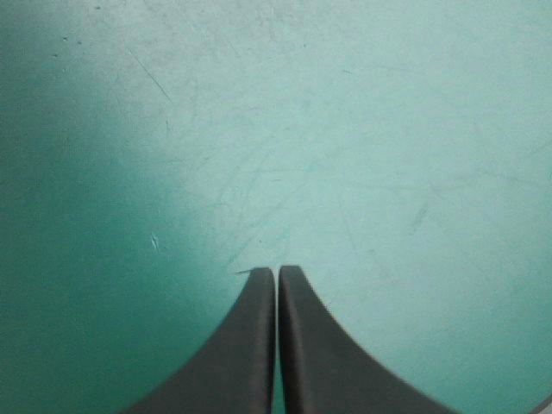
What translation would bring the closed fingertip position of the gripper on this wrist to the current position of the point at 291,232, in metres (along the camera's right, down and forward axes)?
(0.009, -0.005, 0.119)

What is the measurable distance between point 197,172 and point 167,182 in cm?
1.8

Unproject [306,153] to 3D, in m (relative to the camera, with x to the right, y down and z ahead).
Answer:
(0.020, -0.019, 0.252)

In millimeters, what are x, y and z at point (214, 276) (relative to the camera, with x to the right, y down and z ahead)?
(-31, 49, 230)

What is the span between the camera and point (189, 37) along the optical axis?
0.885 ft

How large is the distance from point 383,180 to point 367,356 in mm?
185

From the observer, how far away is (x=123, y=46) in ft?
0.88

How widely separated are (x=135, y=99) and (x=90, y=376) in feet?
0.50

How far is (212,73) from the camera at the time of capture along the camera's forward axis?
0.26 metres

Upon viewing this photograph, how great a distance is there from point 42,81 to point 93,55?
0.03 m

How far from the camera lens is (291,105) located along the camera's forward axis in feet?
0.85

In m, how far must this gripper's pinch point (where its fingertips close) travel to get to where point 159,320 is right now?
0.12

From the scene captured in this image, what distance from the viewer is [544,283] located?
0.780 ft

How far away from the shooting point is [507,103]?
268mm

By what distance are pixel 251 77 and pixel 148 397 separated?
0.738ft

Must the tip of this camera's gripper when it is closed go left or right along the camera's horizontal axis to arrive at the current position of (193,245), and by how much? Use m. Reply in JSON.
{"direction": "left", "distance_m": 0.045}

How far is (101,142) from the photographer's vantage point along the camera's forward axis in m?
0.25

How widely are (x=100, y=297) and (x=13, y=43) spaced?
0.552ft

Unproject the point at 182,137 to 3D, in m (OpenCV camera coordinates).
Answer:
(-0.053, -0.029, 0.252)

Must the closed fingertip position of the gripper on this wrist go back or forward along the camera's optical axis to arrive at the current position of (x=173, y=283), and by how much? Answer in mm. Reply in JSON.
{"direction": "forward", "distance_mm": 107}

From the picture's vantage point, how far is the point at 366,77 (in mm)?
268

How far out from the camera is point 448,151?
0.26m
